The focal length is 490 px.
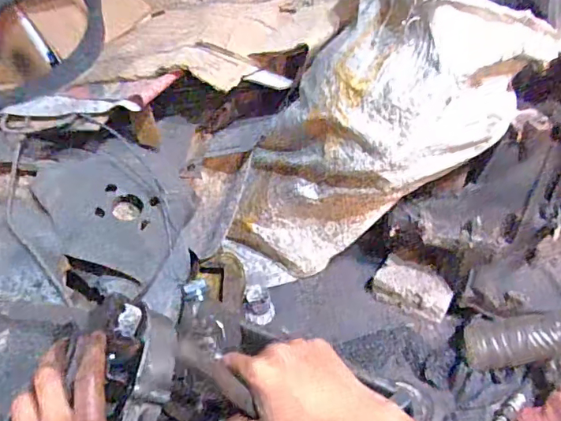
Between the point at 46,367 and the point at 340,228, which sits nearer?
the point at 46,367

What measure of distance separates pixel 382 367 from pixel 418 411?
0.366 ft

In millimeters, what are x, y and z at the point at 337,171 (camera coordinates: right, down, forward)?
(94, -64, 807)

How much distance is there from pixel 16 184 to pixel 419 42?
0.713 m

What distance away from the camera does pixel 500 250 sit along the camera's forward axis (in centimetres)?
90.9

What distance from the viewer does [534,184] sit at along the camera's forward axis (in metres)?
0.846

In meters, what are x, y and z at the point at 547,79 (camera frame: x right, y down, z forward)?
(0.472, -0.232, 0.854)

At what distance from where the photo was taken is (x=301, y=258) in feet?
3.370

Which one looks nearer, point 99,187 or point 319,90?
point 319,90

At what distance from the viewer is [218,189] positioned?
1.060 metres

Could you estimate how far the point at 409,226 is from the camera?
97.6 cm

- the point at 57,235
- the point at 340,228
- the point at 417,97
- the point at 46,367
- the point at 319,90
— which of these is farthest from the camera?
the point at 340,228

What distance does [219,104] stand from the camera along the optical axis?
38.16 inches

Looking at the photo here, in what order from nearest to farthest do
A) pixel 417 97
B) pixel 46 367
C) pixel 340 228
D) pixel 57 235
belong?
pixel 46 367
pixel 417 97
pixel 57 235
pixel 340 228

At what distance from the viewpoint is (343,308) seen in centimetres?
110.9

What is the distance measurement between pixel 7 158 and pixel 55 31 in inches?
12.00

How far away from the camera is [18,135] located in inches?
35.63

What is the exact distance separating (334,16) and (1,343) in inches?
28.18

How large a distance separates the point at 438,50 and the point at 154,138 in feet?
1.755

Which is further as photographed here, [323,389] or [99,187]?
[99,187]

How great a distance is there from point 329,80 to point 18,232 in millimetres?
587

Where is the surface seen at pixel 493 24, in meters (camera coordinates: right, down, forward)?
(0.287, -0.250, 0.657)

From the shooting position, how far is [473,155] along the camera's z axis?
0.824 meters
